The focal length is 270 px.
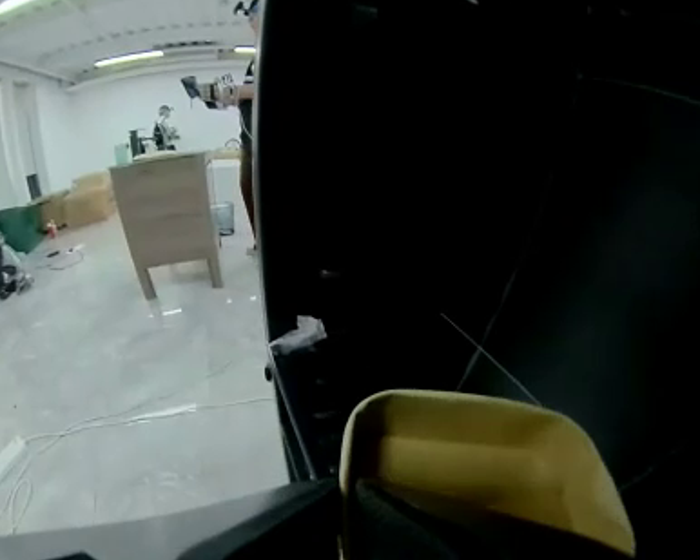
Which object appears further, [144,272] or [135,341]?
[144,272]

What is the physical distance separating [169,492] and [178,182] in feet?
4.222

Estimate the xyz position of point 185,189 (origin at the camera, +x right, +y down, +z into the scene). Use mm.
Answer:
(-779, -467, 1232)

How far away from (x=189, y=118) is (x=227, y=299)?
5264mm

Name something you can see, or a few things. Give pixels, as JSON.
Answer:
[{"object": "mini fridge", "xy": [579, 154]}]

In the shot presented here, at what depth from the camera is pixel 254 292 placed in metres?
1.532

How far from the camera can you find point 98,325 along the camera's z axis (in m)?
1.150

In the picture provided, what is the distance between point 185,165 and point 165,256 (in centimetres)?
47.3

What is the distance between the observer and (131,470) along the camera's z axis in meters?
0.570

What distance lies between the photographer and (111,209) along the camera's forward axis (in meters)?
3.362

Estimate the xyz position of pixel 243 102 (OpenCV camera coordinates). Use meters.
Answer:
(-0.569, -1.007, 1.412)

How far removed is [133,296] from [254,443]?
4.237ft

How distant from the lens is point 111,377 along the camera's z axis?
868 mm

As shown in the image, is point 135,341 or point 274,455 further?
point 135,341

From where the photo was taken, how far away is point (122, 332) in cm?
111.6

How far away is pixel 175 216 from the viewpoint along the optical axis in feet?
4.138

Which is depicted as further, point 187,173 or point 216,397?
point 187,173

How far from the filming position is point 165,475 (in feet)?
1.907
